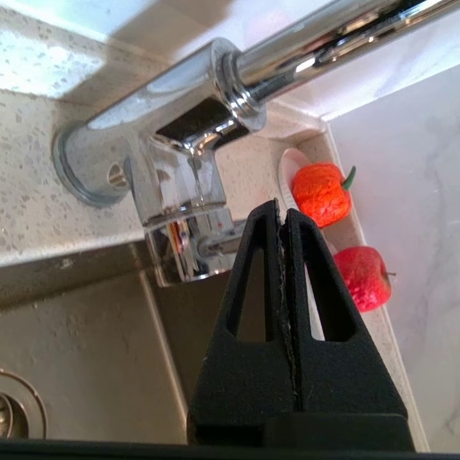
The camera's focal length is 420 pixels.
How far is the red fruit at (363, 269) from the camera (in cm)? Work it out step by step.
True span ≈ 7.2 cm
Edges: (352, 247), (381, 305)
Apparent span = √((381 − 352)² + (305 − 247)²) = 65 px
Distance = focal length × true span / apparent span = 420 × 7.2 / 65 = 46.5 cm
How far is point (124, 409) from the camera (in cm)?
48.9
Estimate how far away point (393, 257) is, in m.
0.531
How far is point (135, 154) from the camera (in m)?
0.217
